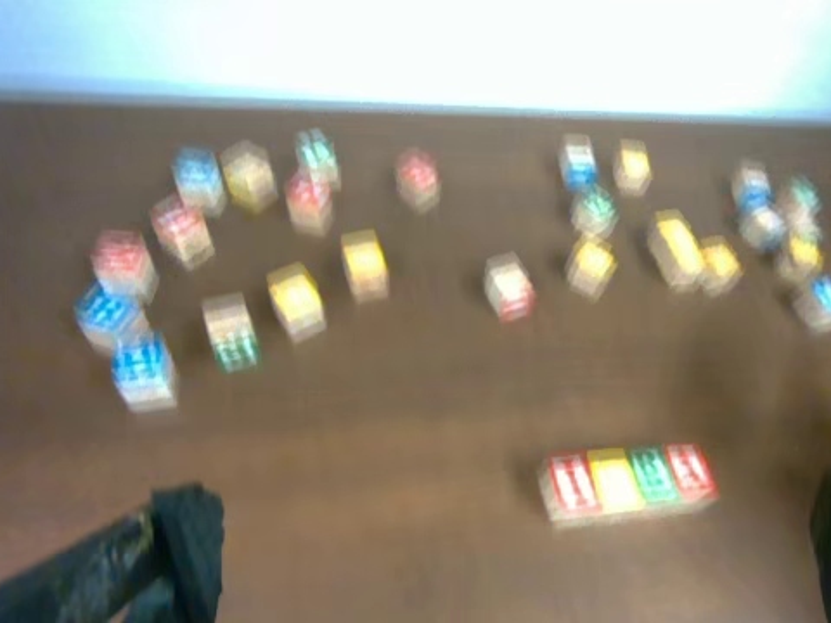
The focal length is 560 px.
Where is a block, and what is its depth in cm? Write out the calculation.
Position in the image: (296, 301)
Endpoints: (276, 309), (316, 294)
Size in the image = √((316 - 276)² + (309 - 294)²) = 43 px
Physical size ≈ 3.3 cm
Depth = focal length · physical size / size in the image = 560 · 3.3 / 43 = 43.0 cm
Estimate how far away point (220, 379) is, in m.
0.425
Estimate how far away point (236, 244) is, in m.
0.508
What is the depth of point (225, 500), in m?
0.373
